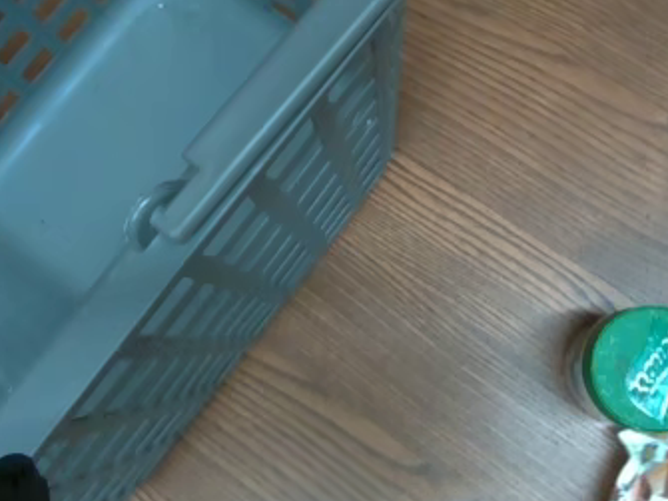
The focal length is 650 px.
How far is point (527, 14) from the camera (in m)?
0.46
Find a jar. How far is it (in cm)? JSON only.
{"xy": [645, 372], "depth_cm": 33.6}
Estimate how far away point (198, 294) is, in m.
0.26
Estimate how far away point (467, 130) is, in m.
0.45
